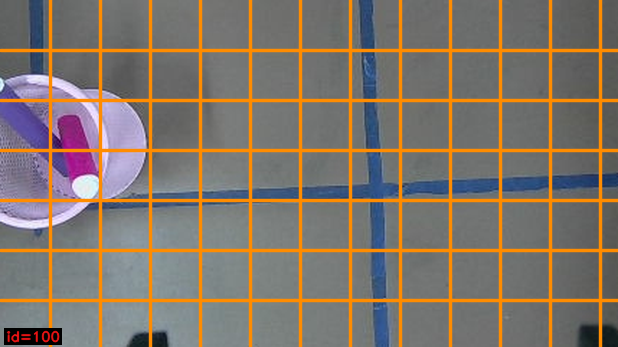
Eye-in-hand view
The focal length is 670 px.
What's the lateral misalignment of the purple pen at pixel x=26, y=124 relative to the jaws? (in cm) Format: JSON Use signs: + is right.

{"right_cm": -18.0}

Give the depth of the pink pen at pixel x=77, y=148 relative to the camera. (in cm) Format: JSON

{"result_cm": 40.1}

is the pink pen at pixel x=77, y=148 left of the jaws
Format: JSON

{"result": true}

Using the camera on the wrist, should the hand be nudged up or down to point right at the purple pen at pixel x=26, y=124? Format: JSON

{"result": "up"}

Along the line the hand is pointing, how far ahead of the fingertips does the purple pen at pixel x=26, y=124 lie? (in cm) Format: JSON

{"result_cm": 22.6}

